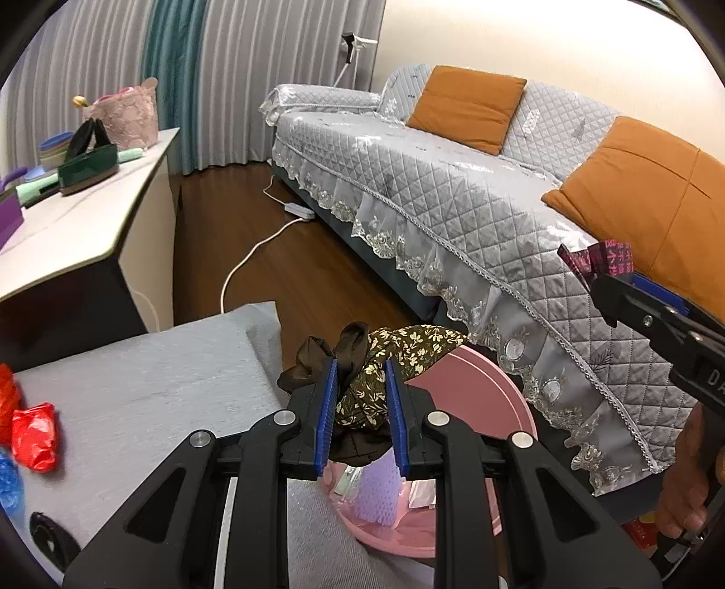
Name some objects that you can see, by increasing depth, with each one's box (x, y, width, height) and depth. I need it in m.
- pink plastic basin: [321, 347, 215, 212]; 0.334 m
- gray quilted sofa: [260, 65, 435, 430]; 0.490 m
- orange cushion: [406, 66, 121, 89]; 0.902 m
- white power strip: [284, 203, 31, 19]; 1.088 m

